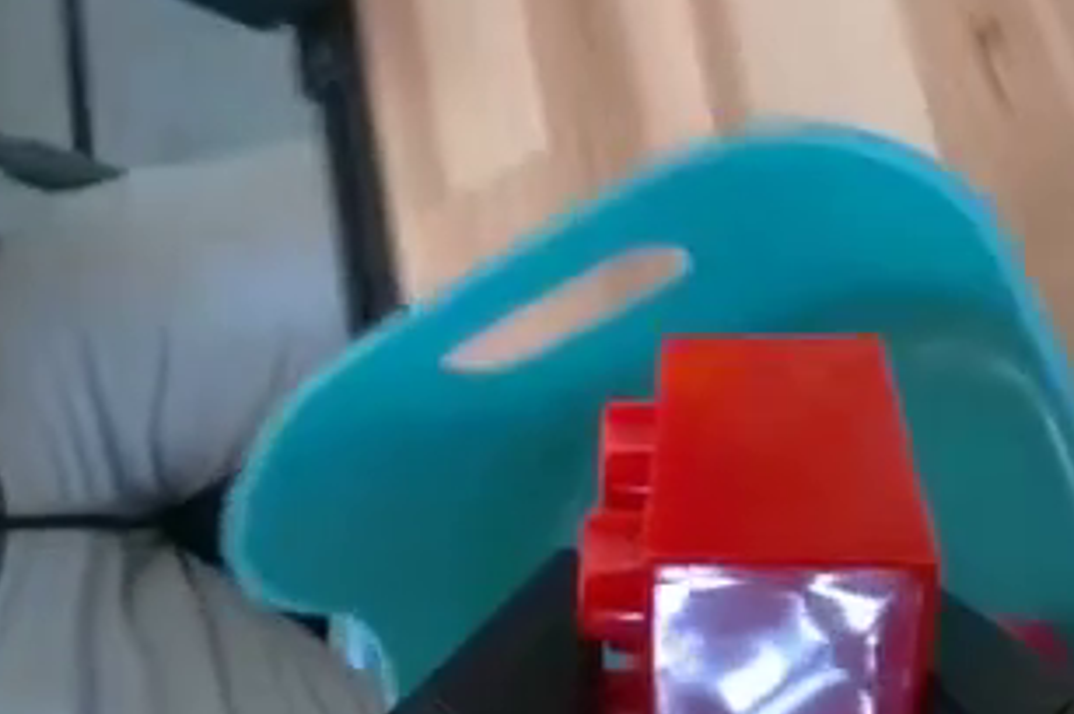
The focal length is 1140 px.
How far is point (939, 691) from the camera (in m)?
0.075
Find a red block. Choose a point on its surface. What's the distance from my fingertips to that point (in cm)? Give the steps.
Where the fingertips would meet: at (701, 602), depth ≈ 10.9 cm
Red block: at (760, 579), depth ≈ 7.2 cm
Ahead = object depth − fingertip depth = 7.2 − 10.9 = -3.7 cm
Right of the fingertips ≈ 0.0 cm
Down from the fingertips ≈ -0.8 cm
Distance = √(ahead² + right² + down²) = √((-3.7)² + 0.0² + (-0.8)²) = 3.8 cm
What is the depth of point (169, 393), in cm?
63.9
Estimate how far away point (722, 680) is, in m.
0.076
